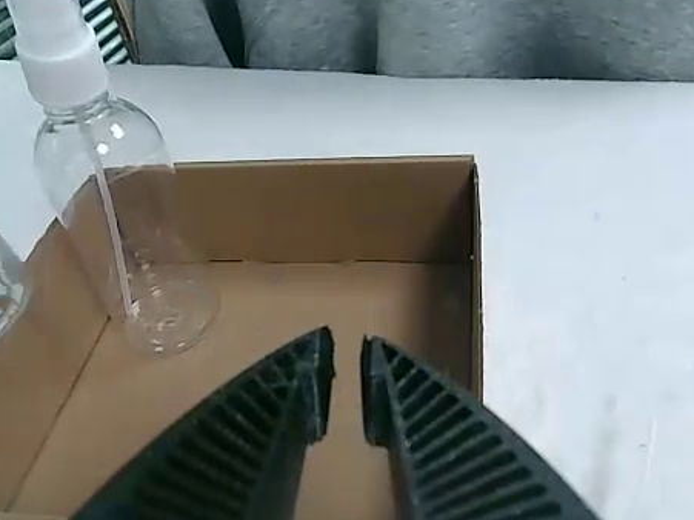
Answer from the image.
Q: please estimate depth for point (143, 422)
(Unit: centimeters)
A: 27.6
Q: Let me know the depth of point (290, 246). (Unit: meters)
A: 0.329
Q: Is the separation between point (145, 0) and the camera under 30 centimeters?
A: nope
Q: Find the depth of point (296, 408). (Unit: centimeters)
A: 11.9
